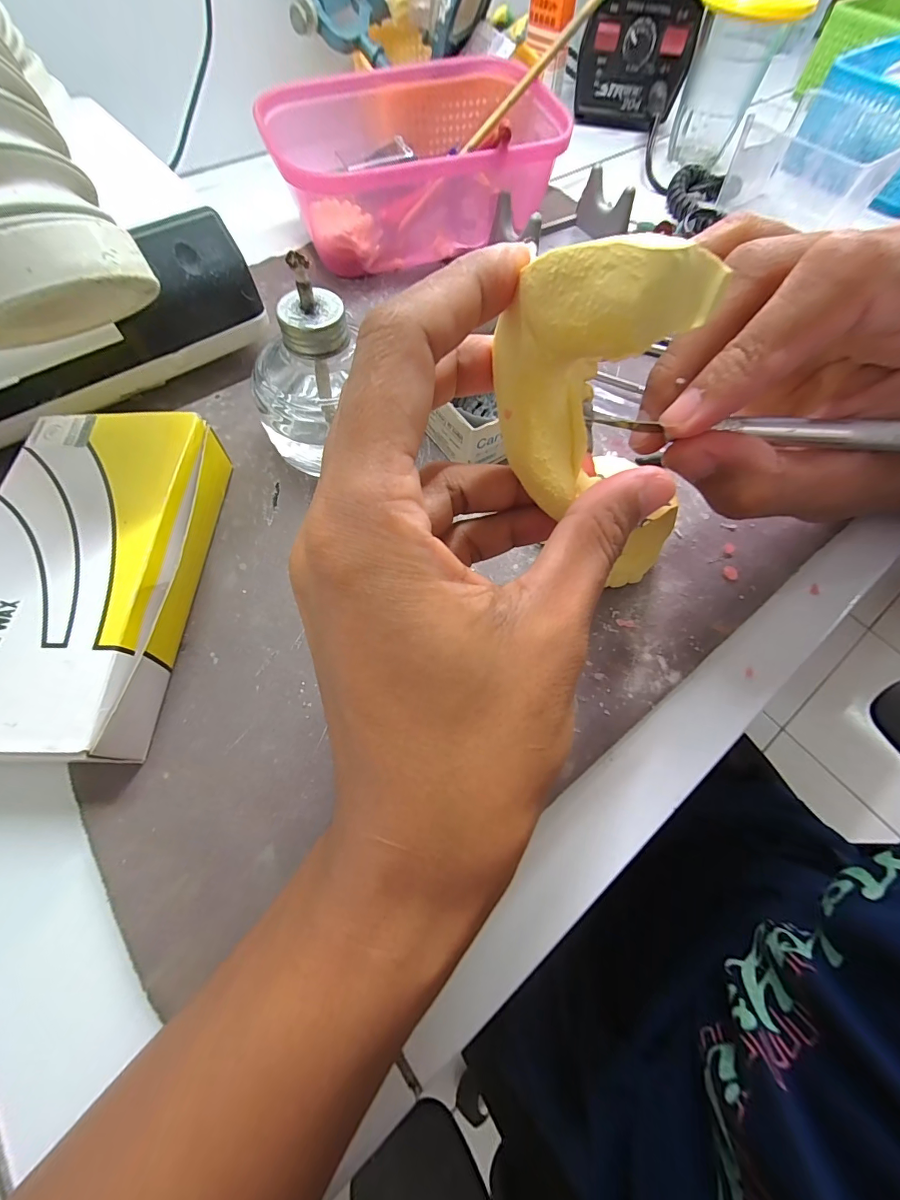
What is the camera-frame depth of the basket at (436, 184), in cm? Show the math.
Opposite edges: (279, 172), (572, 120)
Real span across the view ~ 21.3 cm
Span in the image = sqrt((572 - 279)**2 + (172 - 120)**2) = 298 px
Focal length ~ 410 px
Depth = focal length * real span / span in the image = 410 * 21.3 / 298 = 29.3 cm
